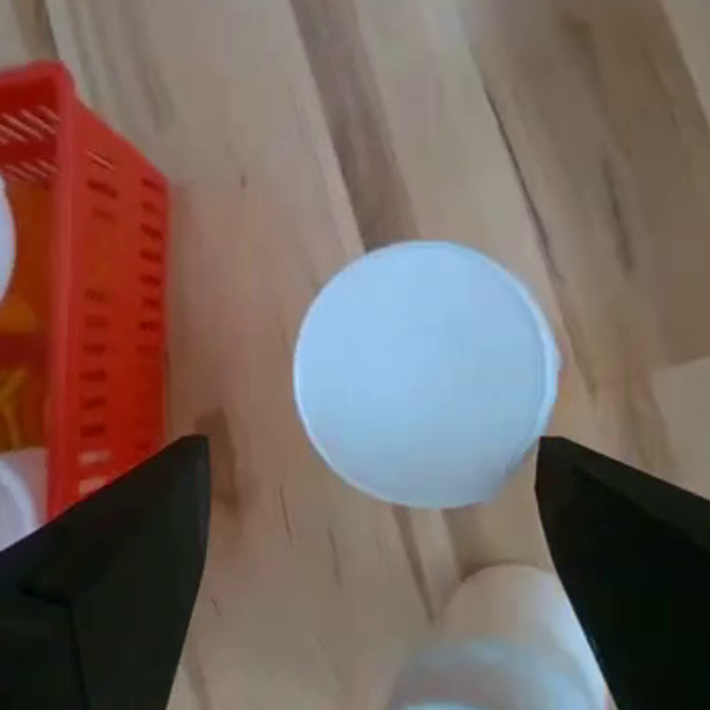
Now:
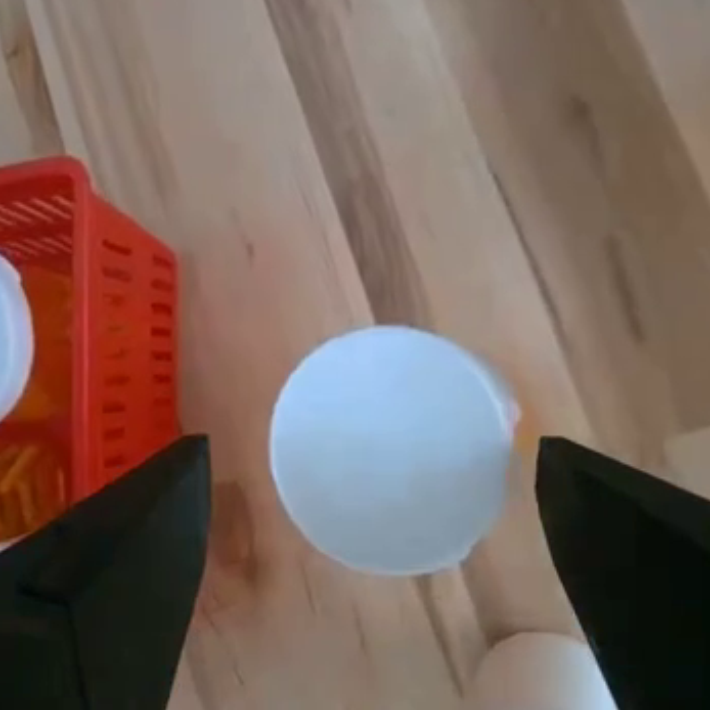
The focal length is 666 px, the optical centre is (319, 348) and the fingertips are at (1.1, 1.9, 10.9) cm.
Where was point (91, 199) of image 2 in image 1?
[75, 105]
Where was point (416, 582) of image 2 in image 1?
[394, 512]
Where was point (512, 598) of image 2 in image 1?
[489, 530]
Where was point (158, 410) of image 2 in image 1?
[145, 333]
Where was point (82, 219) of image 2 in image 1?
[66, 127]
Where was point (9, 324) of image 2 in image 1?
out of view
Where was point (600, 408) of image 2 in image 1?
[587, 340]
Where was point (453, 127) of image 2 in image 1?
[450, 51]
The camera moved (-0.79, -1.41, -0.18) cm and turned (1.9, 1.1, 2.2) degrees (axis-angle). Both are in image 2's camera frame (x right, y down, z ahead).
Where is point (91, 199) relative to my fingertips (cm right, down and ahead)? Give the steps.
In image 1: (75, 105)
Lens distortion: small
Corrected for the turn = (75, 105) rotated by (-1.9, -1.1, -2.2) degrees = (55, 138)
Disparity in y = 138 − 199 = -61 px
Pixels from centre = 138 − 348 = -210 px
Depth = (focal length × move down − pixels from centre × move ahead) / disparity = (666 × (-1.41) − (-210) × (-0.18)) / (-61) = (-939.06 − 37.8) / (-61) = -976.86 / (-61) = 16.0 cm
Right of the camera = (x − centre x) × depth / focal length = (91 − 319) × 16.0 / 666 = -5.5 cm
Down from the camera = (y − centre y) × depth / focal length = (199 − 348) × 16.0 / 666 = -3.6 cm
Offset = (right, down, depth) − fingertips = (-5.5, -3.6, 16.0) − (1.1, 1.9, 10.9) = (-6.6, -5.5, 5.1) cm
Between the fingers? no
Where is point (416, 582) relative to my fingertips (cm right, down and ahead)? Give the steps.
In image 1: (394, 512)
Lens distortion: small
Corrected for the turn = (394, 512) rotated by (-1.9, -1.1, -2.2) degrees = (388, 532)
Disparity in y = 532 − 582 = -50 px
Pixels from centre = 532 − 348 = 184 px
Depth = (focal length × move down − pixels from centre × move ahead) / disparity = (666 × (-1.41) − 184 × (-0.18)) / (-50) = (-939.06 − (-33.12)) / (-50) = -905.94 / (-50) = 18.1 cm
Right of the camera = (x − centre x) × depth / focal length = (416 − 319) × 18.1 / 666 = 2.6 cm
Down from the camera = (y − centre y) × depth / focal length = (582 − 348) × 18.1 / 666 = 6.4 cm
Offset = (right, down, depth) − fingertips = (2.6, 6.4, 18.1) − (1.1, 1.9, 10.9) = (1.5, 4.5, 7.2) cm
Between the fingers? no
